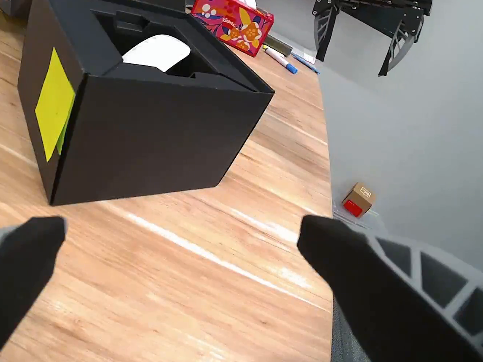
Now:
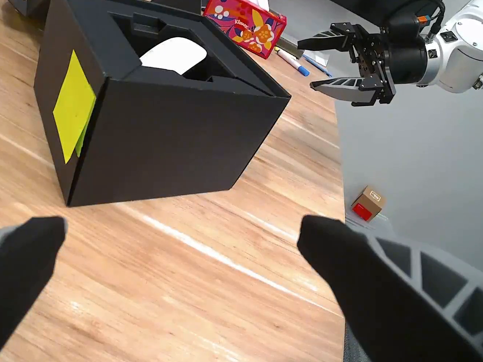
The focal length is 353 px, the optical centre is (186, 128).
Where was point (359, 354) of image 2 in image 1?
[352, 350]
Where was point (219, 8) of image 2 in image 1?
[206, 7]
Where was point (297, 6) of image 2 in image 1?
[285, 5]
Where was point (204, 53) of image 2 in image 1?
[188, 50]
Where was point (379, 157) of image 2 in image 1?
[369, 153]
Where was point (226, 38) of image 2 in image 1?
[211, 35]
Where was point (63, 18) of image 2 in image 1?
[44, 16]
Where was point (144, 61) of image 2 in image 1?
[126, 57]
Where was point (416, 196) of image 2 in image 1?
[406, 192]
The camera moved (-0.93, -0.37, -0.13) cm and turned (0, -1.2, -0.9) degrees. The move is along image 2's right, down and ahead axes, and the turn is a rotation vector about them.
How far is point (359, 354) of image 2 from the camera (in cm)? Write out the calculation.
In image 1: (352, 350)
Lens distortion: too large to triangulate
Depth ~ 122.0 cm
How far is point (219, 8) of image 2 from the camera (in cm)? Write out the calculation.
In image 1: (206, 7)
Lens distortion: small
With the camera's turn undone = (206, 7) rotated by (0, 1.2, 0.9) degrees = (215, 7)
Parallax in x = 215 - 219 = -4 px, too small to triangulate
Depth ~ 100.1 cm
